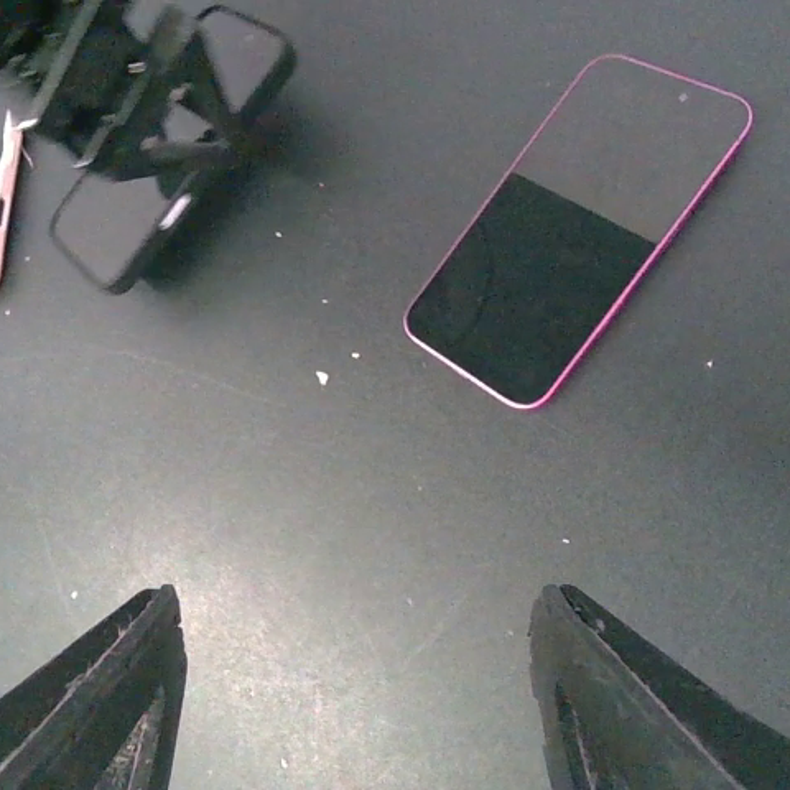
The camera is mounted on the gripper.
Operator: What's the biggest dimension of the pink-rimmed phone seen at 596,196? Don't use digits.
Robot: one hundred forty-nine millimetres
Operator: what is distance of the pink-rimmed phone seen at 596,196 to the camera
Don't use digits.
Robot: two hundred fifty-seven millimetres
